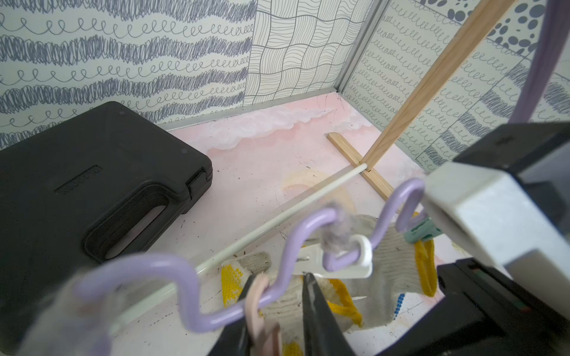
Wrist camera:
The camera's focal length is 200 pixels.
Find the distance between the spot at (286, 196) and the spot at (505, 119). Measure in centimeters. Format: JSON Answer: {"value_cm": 52.4}
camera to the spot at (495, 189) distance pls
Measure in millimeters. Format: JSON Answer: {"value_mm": 65}
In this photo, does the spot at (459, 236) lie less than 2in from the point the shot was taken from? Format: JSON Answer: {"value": false}
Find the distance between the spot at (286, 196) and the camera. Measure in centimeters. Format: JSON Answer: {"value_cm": 36.6}
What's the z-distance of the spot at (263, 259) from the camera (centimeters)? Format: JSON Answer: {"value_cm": 28.7}
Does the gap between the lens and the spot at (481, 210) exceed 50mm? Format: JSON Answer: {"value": true}
